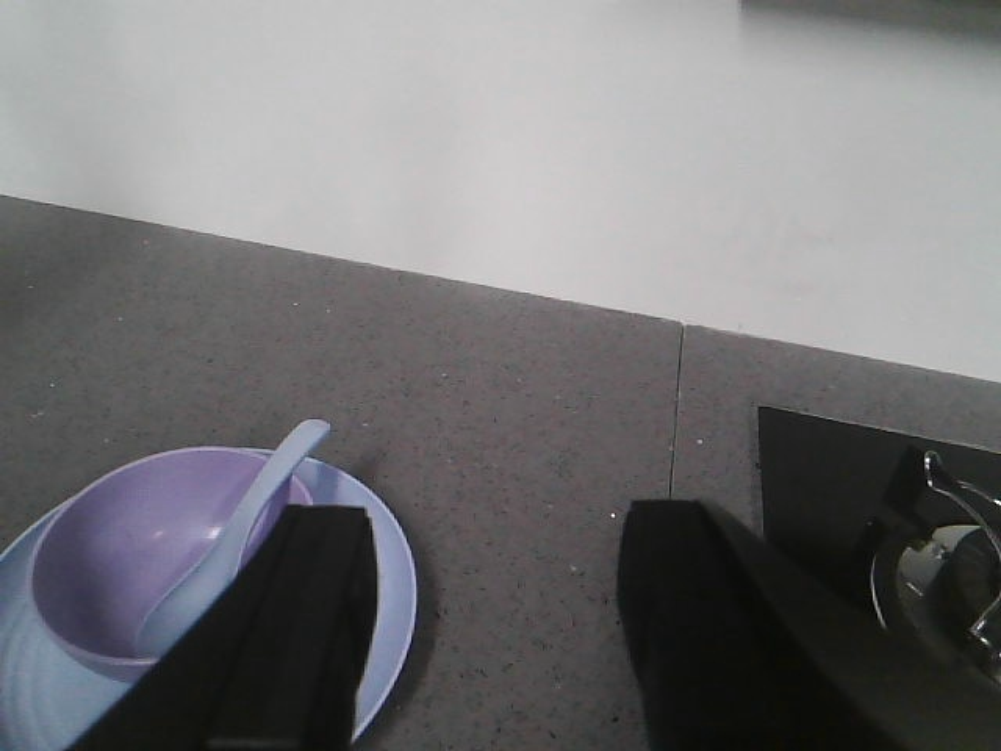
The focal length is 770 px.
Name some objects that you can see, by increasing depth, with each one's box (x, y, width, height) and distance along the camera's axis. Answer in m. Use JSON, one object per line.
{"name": "light blue plate", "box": [0, 458, 418, 293], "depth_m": 0.368}
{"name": "light blue spoon", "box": [136, 419, 194, 237], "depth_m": 0.409}
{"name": "purple bowl", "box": [28, 447, 283, 234], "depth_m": 0.422}

